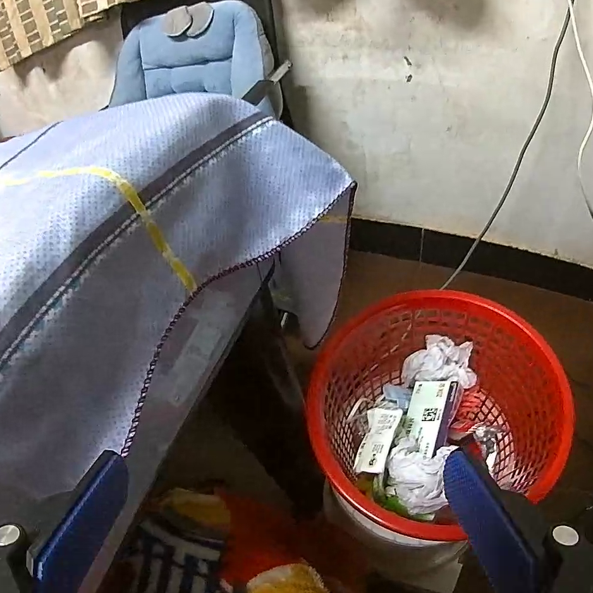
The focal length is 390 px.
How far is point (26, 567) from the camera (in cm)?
5.6
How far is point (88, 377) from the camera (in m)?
0.124
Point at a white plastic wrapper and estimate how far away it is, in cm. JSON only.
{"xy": [445, 359], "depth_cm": 34.5}
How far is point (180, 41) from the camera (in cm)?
65.7
